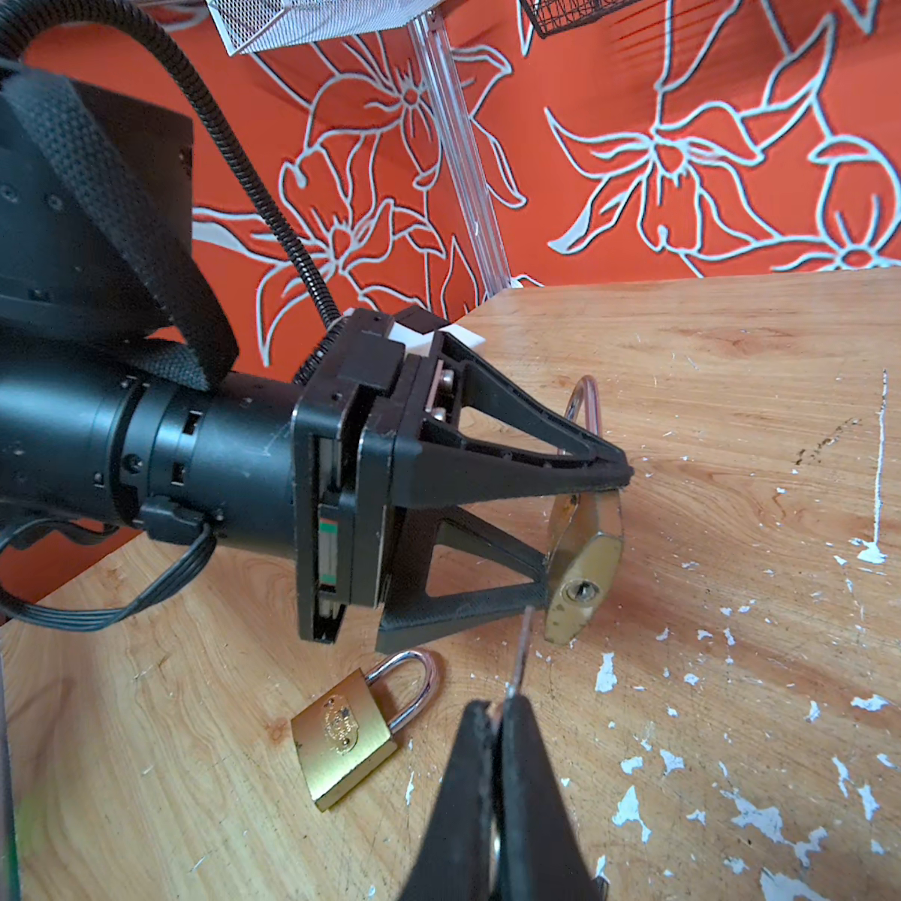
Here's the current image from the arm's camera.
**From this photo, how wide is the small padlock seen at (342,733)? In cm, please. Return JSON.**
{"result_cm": 4.5}

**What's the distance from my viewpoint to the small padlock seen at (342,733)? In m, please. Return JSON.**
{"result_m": 0.235}

